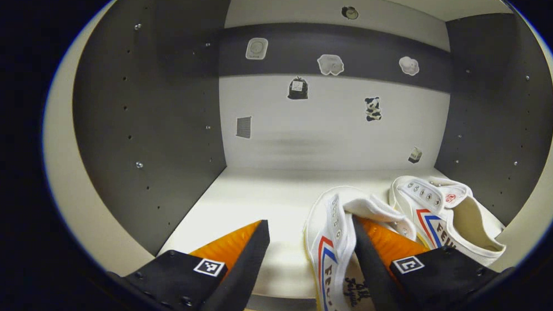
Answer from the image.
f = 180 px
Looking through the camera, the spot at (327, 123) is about 32.6 cm away.
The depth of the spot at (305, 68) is 28.4 cm.
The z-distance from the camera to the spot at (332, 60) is 26.8 cm.
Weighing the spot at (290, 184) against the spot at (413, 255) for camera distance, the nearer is the spot at (413, 255).
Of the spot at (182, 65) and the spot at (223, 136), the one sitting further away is the spot at (223, 136).
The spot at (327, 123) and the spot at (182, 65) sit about 27.9 cm from each other.
